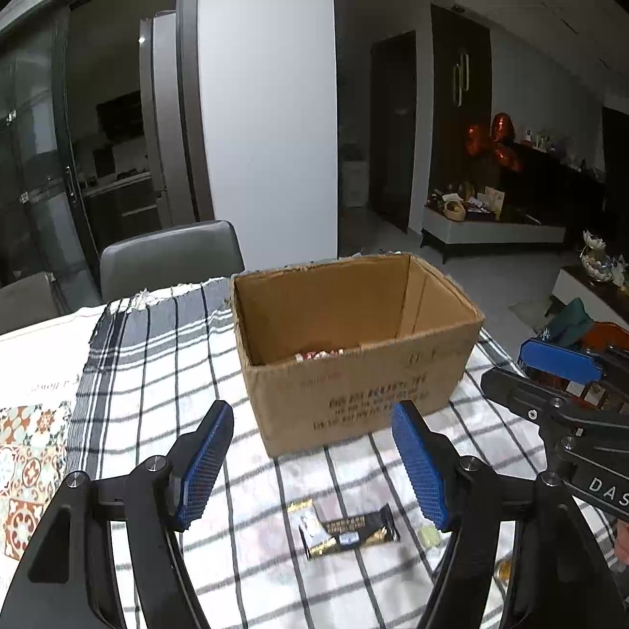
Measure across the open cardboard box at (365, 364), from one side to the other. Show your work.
Actual size ≈ 20.2 cm
Opposite edges: (346, 258), (377, 430)
Size in the image = √((377 − 346)² + (430 − 258)²) = 175 px
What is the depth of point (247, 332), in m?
0.364
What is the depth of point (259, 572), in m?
0.207
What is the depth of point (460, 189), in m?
2.153
